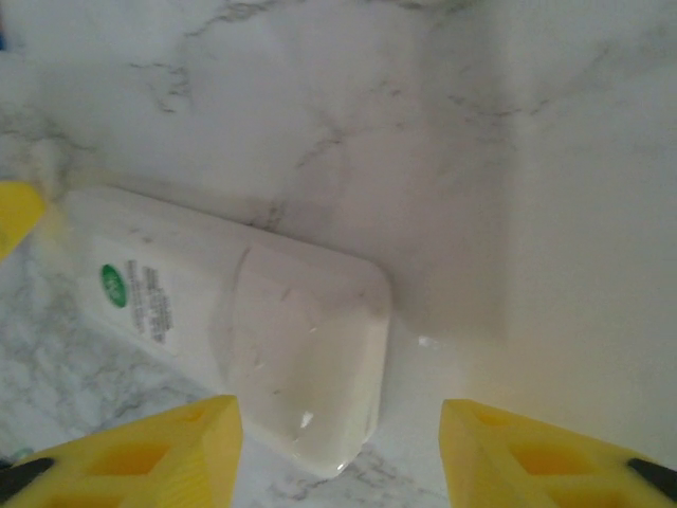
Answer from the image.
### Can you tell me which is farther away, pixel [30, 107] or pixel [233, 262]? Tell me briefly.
Between pixel [233, 262] and pixel [30, 107], the one that lies farther from the camera is pixel [30, 107].

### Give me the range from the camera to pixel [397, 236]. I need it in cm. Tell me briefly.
Pixel [397, 236] sits 9.7 cm from the camera.

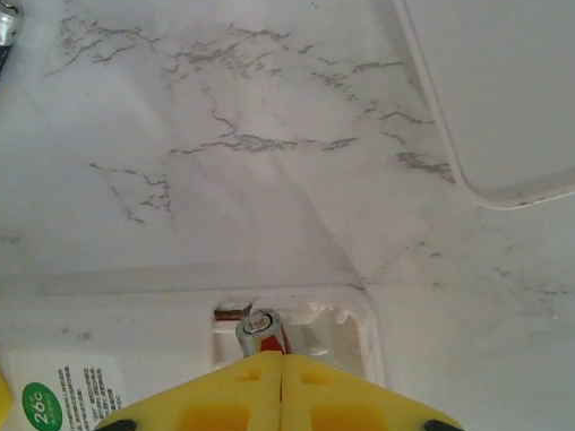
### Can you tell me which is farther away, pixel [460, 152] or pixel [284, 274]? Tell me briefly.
Between pixel [284, 274] and pixel [460, 152], the one that lies farther from the camera is pixel [284, 274].

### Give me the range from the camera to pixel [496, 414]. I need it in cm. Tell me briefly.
Pixel [496, 414] sits 9.8 cm from the camera.

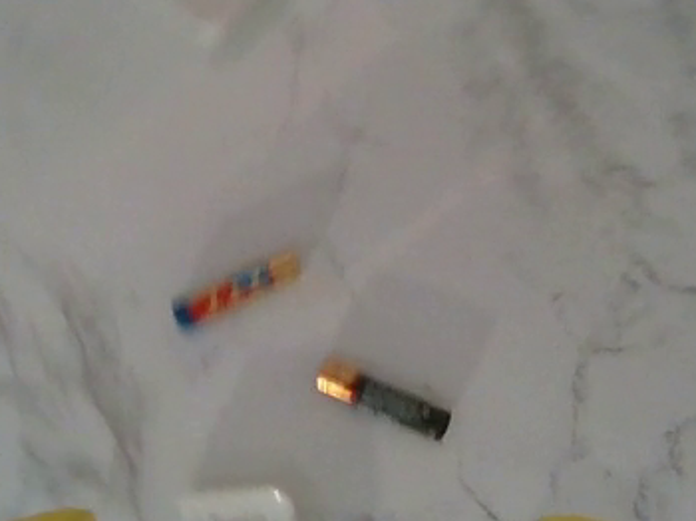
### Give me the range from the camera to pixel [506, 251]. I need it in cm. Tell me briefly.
Pixel [506, 251] sits 26.0 cm from the camera.

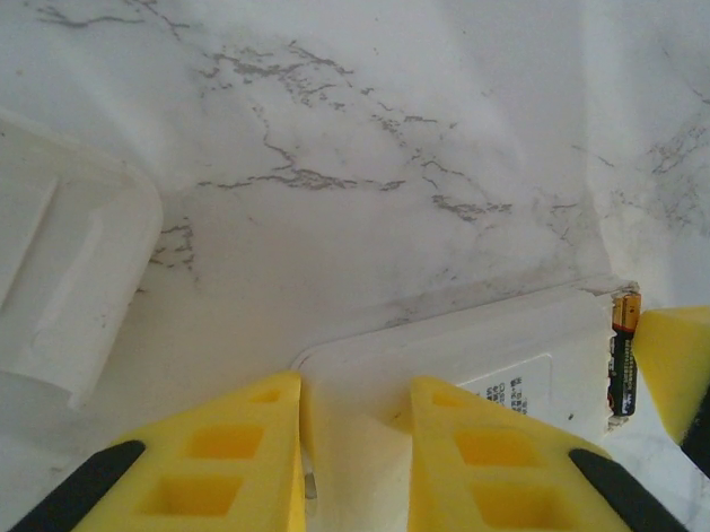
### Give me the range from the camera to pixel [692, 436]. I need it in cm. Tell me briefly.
Pixel [692, 436] sits 11.6 cm from the camera.

